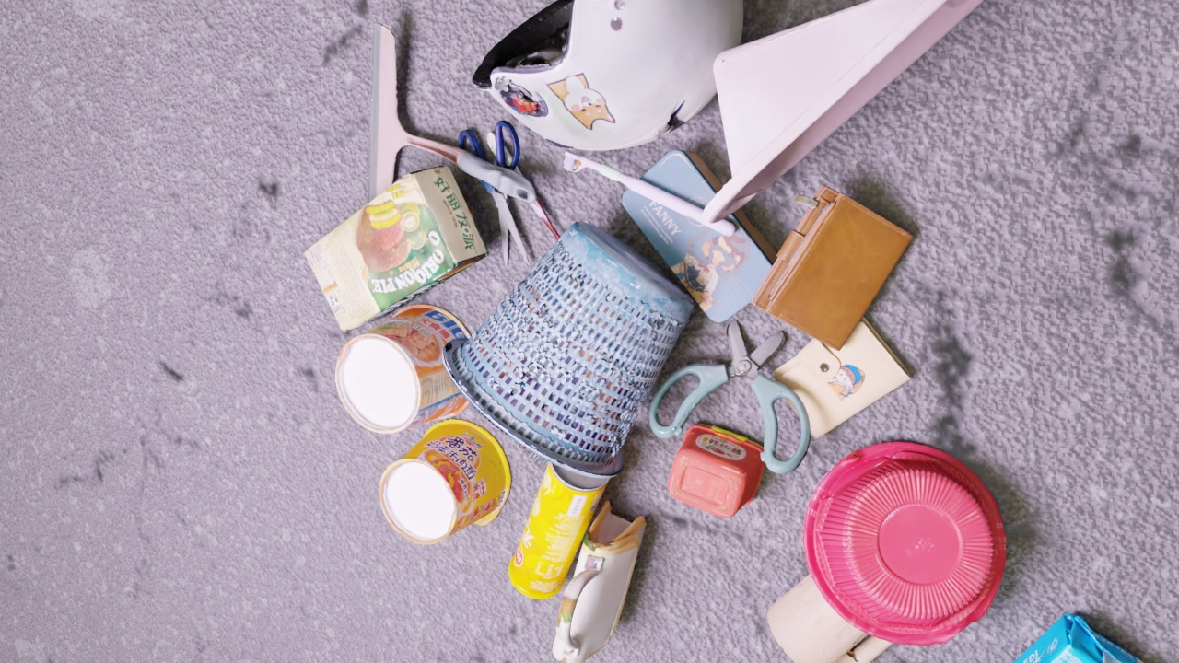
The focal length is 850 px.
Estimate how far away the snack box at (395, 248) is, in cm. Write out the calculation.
Edge pixels: (318, 285), (465, 201)
Actual size parallel to the image plane: about 19.7 cm
Apparent size = sqrt((465 - 318)^2 + (285 - 201)^2) = 169 px
Depth = focal length * actual size / apparent size = 850 * 19.7 / 169 = 99.1 cm
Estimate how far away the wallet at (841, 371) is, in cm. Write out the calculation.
Edge pixels: (810, 433), (908, 369)
Actual size parallel to the image plane: about 11.8 cm
Apparent size = sqrt((908 - 810)^2 + (433 - 369)^2) = 117 px
Depth = focal length * actual size / apparent size = 850 * 11.8 / 117 = 85.7 cm
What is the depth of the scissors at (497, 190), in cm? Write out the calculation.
Edge pixels: (473, 128), (508, 264)
Actual size parallel to the image plane: about 16.0 cm
Apparent size = sqrt((508 - 473)^2 + (264 - 128)^2) = 140 px
Depth = focal length * actual size / apparent size = 850 * 16.0 / 140 = 97.1 cm
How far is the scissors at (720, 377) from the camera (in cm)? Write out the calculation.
Edge pixels: (655, 393), (810, 440)
Actual size parallel to the image plane: about 16.6 cm
Apparent size = sqrt((810 - 655)^2 + (440 - 393)^2) = 162 px
Depth = focal length * actual size / apparent size = 850 * 16.6 / 162 = 87.1 cm
